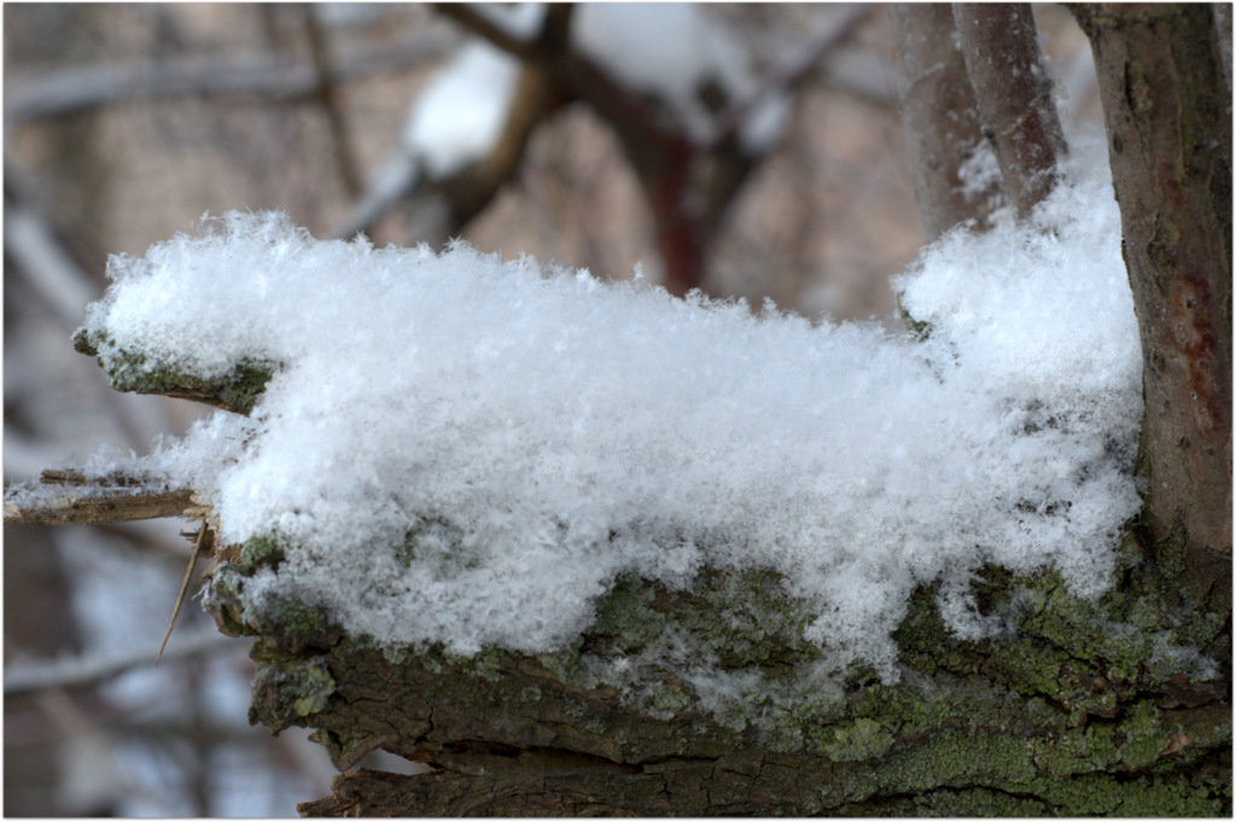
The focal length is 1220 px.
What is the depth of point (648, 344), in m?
0.22
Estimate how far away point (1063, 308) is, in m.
0.22
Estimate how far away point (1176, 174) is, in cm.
17.6
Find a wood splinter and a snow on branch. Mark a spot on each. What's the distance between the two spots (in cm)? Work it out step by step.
Wood splinter: pixel (185, 583), depth: about 21.0 cm
Snow on branch: pixel (639, 430), depth: about 20.8 cm
Difference in the image plane: about 8.3 cm
Depth difference = 21.0 - 20.8 = 0.2 cm
Total distance = sqrt(difference in the image plane^2 + depth difference^2) = sqrt(8.3^2 + 0.2^2) = 8.3 cm
